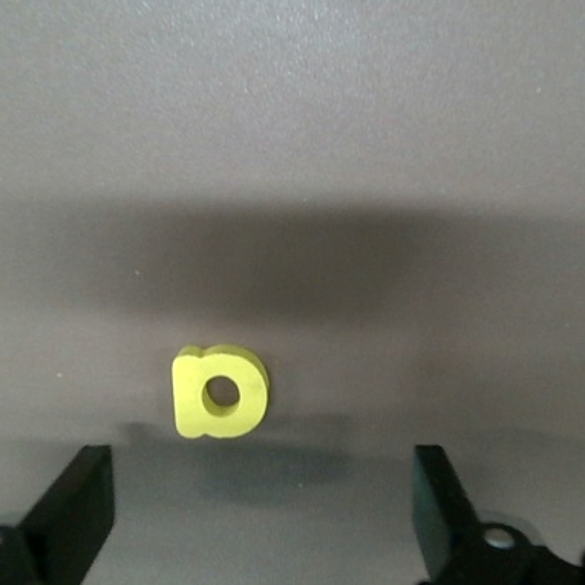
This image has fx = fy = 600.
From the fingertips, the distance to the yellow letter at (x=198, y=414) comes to 0.023m.
